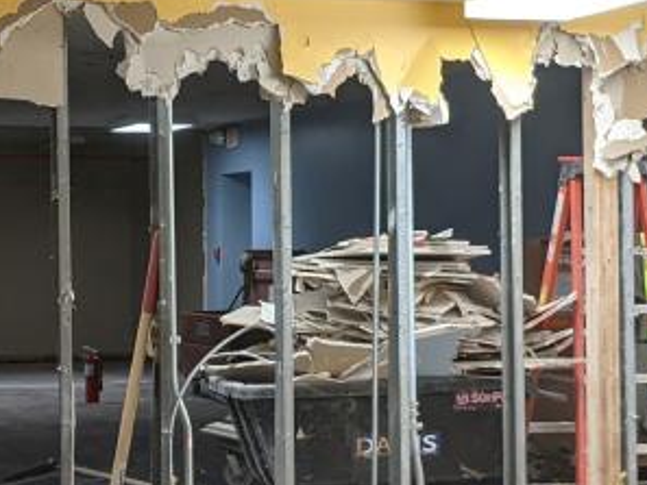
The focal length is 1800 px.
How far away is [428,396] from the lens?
7.11m

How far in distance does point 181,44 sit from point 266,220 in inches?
405

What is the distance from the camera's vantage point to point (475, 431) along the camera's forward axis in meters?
7.27

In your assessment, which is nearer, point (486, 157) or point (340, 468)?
point (340, 468)

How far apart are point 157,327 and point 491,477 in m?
2.55

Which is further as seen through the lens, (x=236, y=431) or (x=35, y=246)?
(x=35, y=246)

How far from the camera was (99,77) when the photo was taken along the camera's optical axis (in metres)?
11.7

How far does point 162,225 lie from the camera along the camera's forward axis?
4946mm

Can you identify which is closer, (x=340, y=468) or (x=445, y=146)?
(x=340, y=468)

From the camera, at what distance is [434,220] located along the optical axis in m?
10.5

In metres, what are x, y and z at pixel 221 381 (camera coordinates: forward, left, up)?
(7.00, 0.40, -0.54)

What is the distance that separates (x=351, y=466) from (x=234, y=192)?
997cm

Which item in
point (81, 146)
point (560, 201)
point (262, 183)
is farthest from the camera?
point (81, 146)

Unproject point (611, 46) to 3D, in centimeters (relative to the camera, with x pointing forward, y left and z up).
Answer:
(558, -88, 60)

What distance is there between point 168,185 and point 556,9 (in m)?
1.24

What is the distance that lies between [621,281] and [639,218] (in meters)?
2.29

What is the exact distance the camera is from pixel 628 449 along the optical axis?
567cm

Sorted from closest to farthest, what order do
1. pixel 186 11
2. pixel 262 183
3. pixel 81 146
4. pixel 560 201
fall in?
pixel 186 11, pixel 560 201, pixel 262 183, pixel 81 146

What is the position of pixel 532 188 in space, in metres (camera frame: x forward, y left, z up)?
(10.18, -1.17, 0.31)

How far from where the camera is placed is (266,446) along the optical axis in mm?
6923

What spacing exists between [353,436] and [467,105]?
3905 millimetres

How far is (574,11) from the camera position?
5.20 m

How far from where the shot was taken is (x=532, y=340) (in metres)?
7.27
